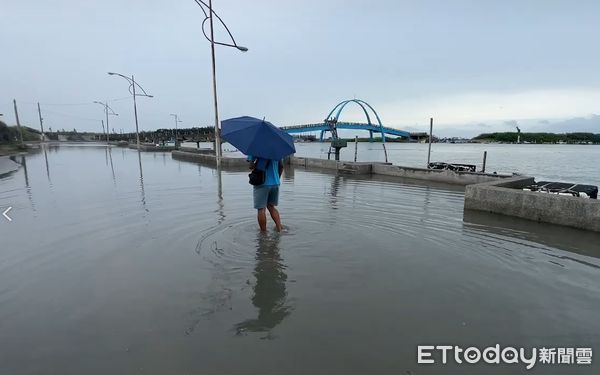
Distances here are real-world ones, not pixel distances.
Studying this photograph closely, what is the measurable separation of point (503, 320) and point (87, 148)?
61998mm

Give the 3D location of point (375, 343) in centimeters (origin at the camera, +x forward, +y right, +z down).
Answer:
(301, 69, 143)

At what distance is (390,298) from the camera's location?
3832 millimetres

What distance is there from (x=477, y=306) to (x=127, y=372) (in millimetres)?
3540

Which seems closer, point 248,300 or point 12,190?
point 248,300

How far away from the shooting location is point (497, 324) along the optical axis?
11.0 feet

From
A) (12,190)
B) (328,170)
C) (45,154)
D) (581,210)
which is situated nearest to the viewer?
(581,210)

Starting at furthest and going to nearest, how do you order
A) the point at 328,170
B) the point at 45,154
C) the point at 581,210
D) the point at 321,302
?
1. the point at 45,154
2. the point at 328,170
3. the point at 581,210
4. the point at 321,302

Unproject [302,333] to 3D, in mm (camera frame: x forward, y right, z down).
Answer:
(3162, 24, 1408)

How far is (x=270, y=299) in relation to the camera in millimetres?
3809

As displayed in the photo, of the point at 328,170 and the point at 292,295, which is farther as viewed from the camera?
the point at 328,170

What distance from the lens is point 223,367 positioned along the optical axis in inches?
106

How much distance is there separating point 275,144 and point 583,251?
5611mm

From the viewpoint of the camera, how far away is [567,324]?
11.0 ft

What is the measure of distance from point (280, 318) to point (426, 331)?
146cm

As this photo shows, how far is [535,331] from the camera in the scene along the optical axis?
10.6ft

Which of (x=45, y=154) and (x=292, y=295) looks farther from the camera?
(x=45, y=154)

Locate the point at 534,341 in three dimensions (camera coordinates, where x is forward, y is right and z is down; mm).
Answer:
(3084, 2206, 1449)

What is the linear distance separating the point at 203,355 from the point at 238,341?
334mm

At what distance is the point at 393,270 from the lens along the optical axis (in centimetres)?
464

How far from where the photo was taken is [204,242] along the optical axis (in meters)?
5.81

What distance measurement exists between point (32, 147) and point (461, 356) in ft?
209

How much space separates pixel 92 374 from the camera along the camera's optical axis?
2.60 m
